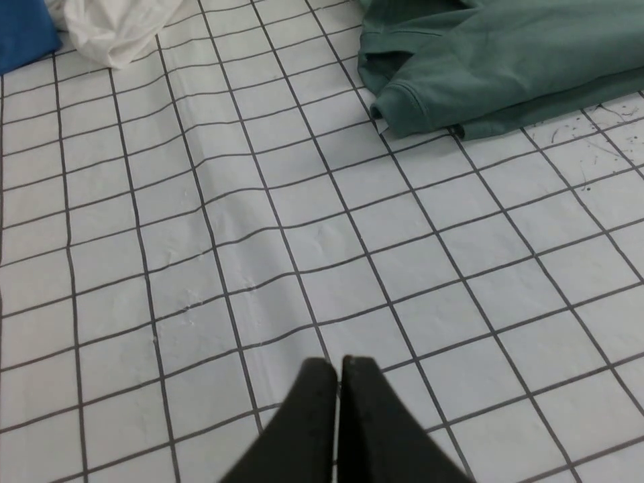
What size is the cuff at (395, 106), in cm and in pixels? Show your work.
Real span ~ 4.2 cm
Opposite edges: (380, 93), (425, 131)
Apparent span = sqrt((425 - 380)**2 + (131 - 93)**2) = 59 px
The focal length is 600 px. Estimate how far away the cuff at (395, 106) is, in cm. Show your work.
Distance = focal length * real span / apparent span = 600 * 4.2 / 59 = 42.7 cm
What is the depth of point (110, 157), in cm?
46.7
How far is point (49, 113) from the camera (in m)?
0.51
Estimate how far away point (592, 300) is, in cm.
35.3
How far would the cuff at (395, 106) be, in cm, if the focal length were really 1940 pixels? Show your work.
Distance = focal length * real span / apparent span = 1940 * 4.2 / 59 = 138.1 cm
